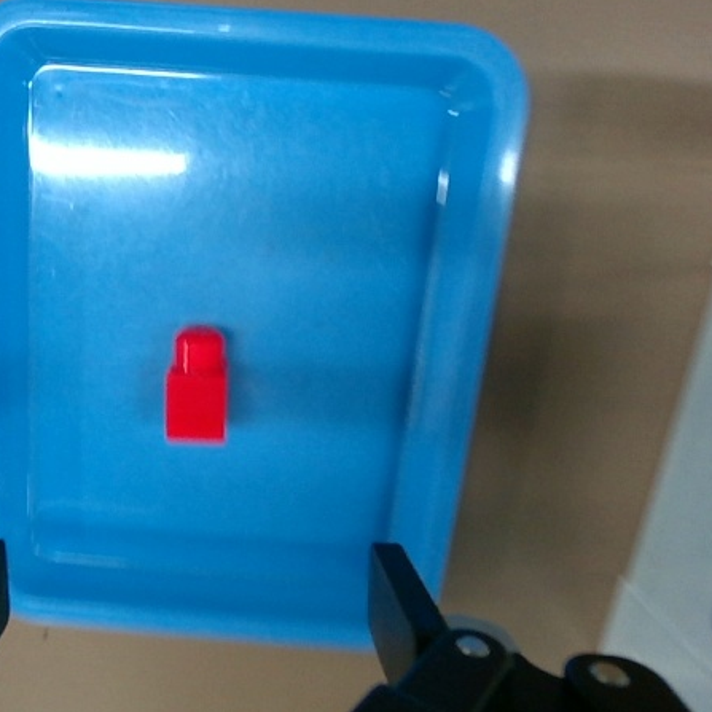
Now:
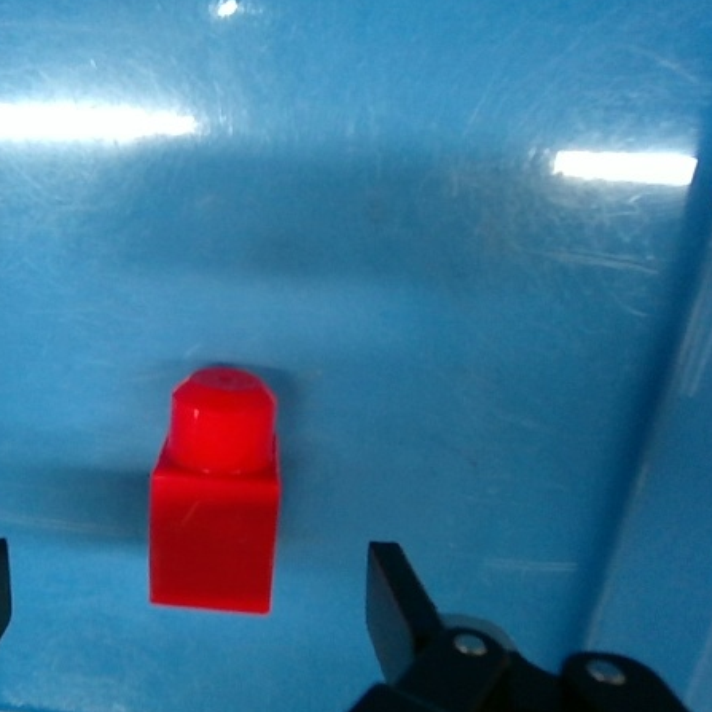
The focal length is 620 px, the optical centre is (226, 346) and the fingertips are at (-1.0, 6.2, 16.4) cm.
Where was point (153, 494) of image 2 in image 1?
[166, 387]
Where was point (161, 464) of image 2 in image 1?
[171, 372]
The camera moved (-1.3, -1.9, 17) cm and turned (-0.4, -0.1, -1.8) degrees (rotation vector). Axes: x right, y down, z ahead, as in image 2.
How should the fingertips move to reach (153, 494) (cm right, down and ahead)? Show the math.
Match in image 1: (166, 387)
Lens distortion: small
With the camera's turn undone = (166, 387) rotated by (0.4, 0.1, 1.8) degrees = (166, 381)
Disparity in y = 381 − 494 = -113 px
Pixels from centre = 381 − 346 = 35 px
Depth = (focal length × move down − pixels from centre × move ahead) / disparity = (620 × (-1.9) − 35 × 17) / (-113) = (-1178 − 595) / (-113) = -1773 / (-113) = 15.7 cm
Right of the camera = (x − centre x) × depth / focal length = (153 − 226) × 15.7 / 620 = -1.8 cm
Down from the camera = (y − centre y) × depth / focal length = (494 − 346) × 15.7 / 620 = 3.7 cm
From the fingertips = (right, down, depth) − fingertips = (-1.8, 3.7, 15.7) − (-1.0, 6.2, 16.4) = (-0.8, -2.5, -0.7) cm
Between the fingers? no
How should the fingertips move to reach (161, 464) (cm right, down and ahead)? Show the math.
Match in image 1: (171, 372)
Lens distortion: small
With the camera's turn undone = (171, 372) rotated by (0.4, 0.1, 1.8) degrees = (171, 366)
Disparity in y = 366 − 464 = -98 px
Pixels from centre = 366 − 346 = 20 px
Depth = (focal length × move down − pixels from centre × move ahead) / disparity = (620 × (-1.9) − 20 × 17) / (-98) = (-1178 − 340) / (-98) = -1518 / (-98) = 15.5 cm
Right of the camera = (x − centre x) × depth / focal length = (161 − 226) × 15.5 / 620 = -1.6 cm
Down from the camera = (y − centre y) × depth / focal length = (464 − 346) × 15.5 / 620 = 3.0 cm
From the fingertips = (right, down, depth) − fingertips = (-1.6, 3.0, 15.5) − (-1.0, 6.2, 16.4) = (-0.6, -3.2, -0.9) cm
Between the fingers? no
